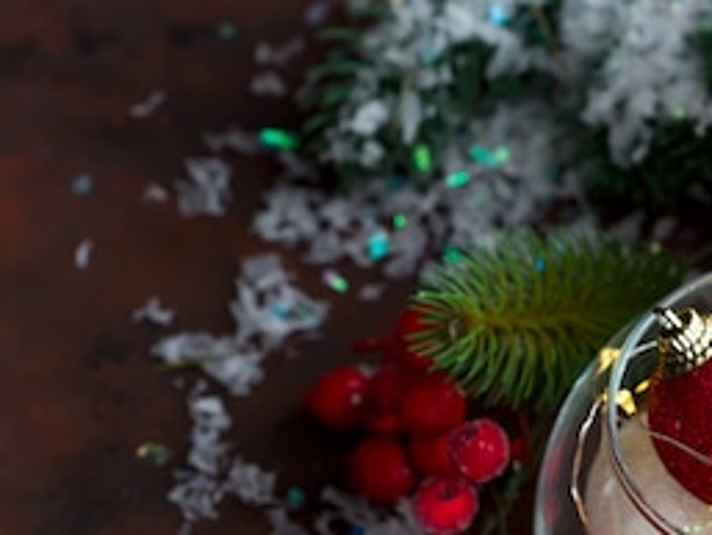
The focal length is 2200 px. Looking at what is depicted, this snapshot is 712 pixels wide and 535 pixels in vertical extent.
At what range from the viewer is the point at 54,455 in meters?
0.81

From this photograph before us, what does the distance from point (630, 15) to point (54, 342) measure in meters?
0.25

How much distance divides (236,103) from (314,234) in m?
0.08

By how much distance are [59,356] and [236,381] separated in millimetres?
70

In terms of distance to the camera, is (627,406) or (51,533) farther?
(51,533)

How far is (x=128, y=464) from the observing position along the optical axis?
2.65 ft

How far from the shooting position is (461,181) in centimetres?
86

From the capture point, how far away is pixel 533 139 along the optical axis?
0.87 meters

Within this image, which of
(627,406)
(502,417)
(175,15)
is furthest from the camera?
(175,15)

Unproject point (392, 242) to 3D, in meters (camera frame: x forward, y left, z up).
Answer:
(0.86, -0.01, 0.01)

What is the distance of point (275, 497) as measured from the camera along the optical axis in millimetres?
793

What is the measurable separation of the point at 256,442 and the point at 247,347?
0.04m

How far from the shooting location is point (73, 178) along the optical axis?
35.2 inches

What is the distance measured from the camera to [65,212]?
0.88m

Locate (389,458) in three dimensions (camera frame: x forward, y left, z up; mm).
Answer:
(767, -12, -67)

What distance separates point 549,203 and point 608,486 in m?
0.25

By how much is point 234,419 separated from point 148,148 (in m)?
0.14

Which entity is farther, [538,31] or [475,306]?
[538,31]

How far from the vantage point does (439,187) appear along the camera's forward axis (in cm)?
87

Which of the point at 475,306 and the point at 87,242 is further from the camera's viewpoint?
the point at 87,242

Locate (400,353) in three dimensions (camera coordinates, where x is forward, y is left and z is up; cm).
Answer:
(77, -2, -3)

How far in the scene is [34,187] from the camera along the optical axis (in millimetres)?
894

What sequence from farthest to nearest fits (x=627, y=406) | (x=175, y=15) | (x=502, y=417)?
1. (x=175, y=15)
2. (x=502, y=417)
3. (x=627, y=406)
